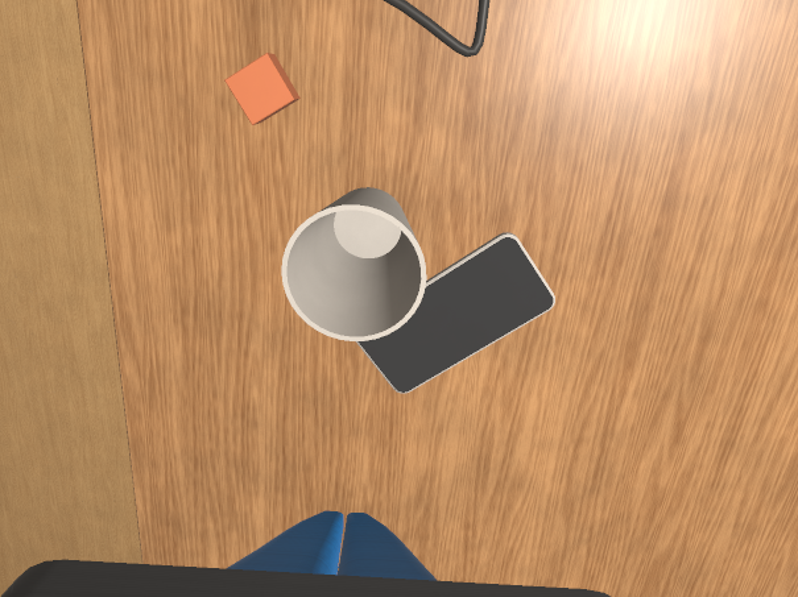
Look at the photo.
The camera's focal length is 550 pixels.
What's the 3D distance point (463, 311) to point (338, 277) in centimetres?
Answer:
around 10.9 cm
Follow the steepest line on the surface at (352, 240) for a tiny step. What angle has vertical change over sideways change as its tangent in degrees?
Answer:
around 0 deg
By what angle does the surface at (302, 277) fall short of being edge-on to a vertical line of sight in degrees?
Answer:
around 6 deg
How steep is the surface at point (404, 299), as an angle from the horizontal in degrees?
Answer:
around 84 deg
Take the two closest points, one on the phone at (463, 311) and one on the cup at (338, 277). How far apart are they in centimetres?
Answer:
around 3.2 cm
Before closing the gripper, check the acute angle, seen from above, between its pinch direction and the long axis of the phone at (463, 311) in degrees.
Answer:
around 38 deg
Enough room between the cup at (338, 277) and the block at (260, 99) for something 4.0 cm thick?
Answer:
yep
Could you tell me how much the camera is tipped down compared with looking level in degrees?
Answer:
around 68 deg
